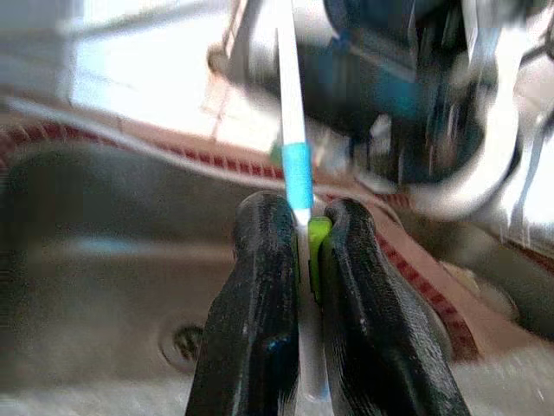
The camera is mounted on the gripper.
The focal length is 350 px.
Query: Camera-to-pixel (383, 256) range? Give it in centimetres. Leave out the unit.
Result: 7.5
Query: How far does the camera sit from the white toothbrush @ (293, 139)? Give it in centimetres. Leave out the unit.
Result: 10.5
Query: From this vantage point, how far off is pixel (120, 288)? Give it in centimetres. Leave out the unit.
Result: 42.2
